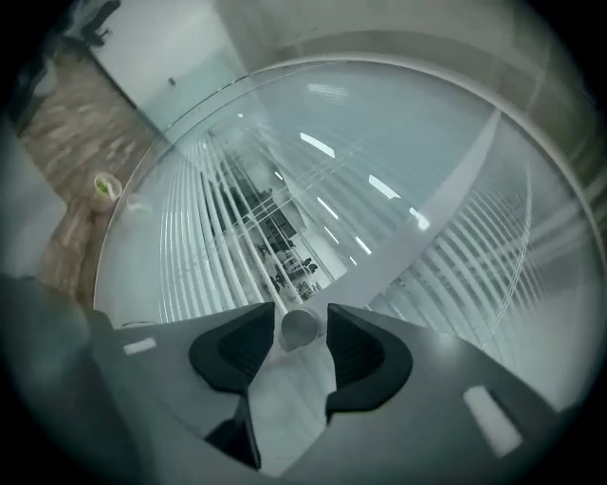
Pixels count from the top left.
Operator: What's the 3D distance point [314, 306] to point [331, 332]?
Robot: 3.8cm
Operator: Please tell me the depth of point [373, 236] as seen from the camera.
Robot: 15.4cm
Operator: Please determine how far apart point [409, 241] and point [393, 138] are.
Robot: 21.5cm
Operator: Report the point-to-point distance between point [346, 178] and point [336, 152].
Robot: 7.0cm
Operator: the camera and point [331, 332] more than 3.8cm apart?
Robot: yes
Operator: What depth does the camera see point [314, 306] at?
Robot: 12.4cm
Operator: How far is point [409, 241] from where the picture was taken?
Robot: 12.7cm
